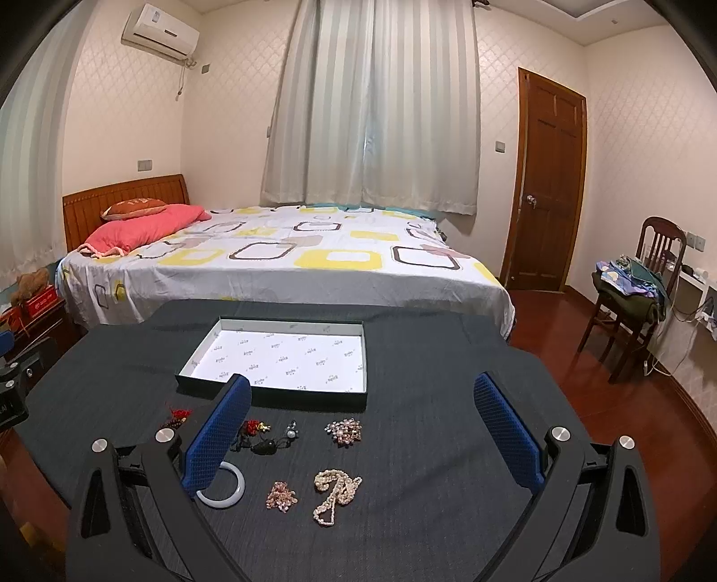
Query: Which of the point at (185, 351) and the point at (528, 228) is the camera farther from? Reply in plain English.
Result: Of the point at (185, 351) and the point at (528, 228), the more distant from the viewpoint is the point at (528, 228).
Query: the point at (533, 443) further than 30 mm from cam
Result: yes
Query: Distance of the point at (568, 218) from camera < 3000 mm?
Result: yes
Query: What distance is the point at (424, 426) from the camera at? Reply in plain English.
Result: The point at (424, 426) is at a depth of 367 mm.
Query: Estimate how far the point at (185, 351) lies from the point at (157, 409) in the physical scene. Reply in plain English.
Result: A straight line from the point at (157, 409) to the point at (185, 351) would be 170 mm long.
Query: The point at (157, 409) is how far from the camera? Reply in plain English.
Result: The camera depth at the point at (157, 409) is 335 mm.
Query: From the point at (343, 74), how far is the point at (533, 443)? Reply in plain English.
Result: Taking depth into account, the point at (343, 74) and the point at (533, 443) are 2270 mm apart.
